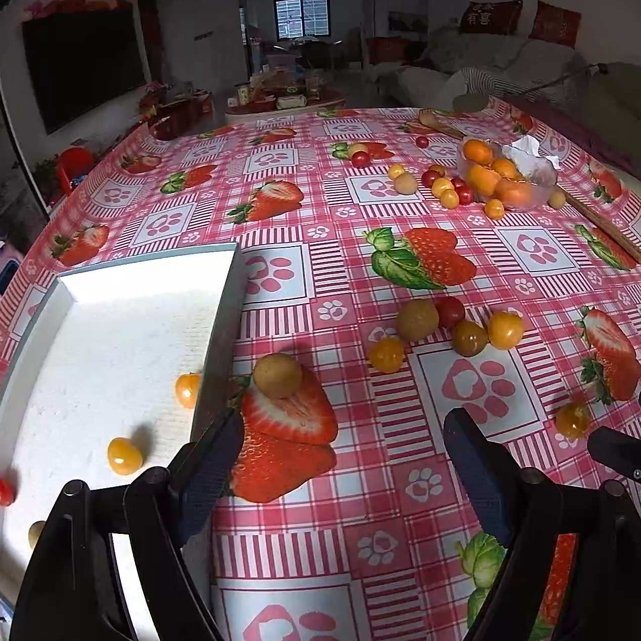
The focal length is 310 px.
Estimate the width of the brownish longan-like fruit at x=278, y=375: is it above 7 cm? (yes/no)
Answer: No
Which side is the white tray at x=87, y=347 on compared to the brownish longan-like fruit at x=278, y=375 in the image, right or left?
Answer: Left
